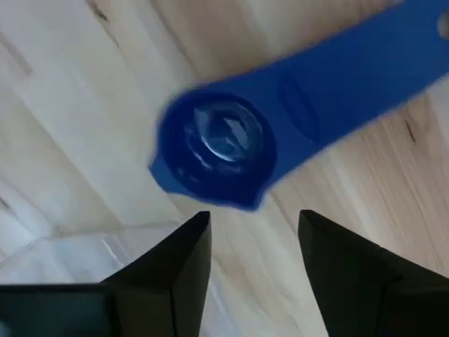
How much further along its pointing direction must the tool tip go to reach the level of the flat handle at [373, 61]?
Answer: 2.2 centimetres
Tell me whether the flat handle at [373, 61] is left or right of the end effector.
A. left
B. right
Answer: B
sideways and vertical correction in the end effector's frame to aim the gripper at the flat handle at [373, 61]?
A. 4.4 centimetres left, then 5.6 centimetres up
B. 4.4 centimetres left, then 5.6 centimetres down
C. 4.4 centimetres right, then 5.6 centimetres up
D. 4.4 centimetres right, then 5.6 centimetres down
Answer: C
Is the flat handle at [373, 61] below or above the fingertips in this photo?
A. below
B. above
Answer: B
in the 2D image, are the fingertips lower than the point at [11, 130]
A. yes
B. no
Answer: A
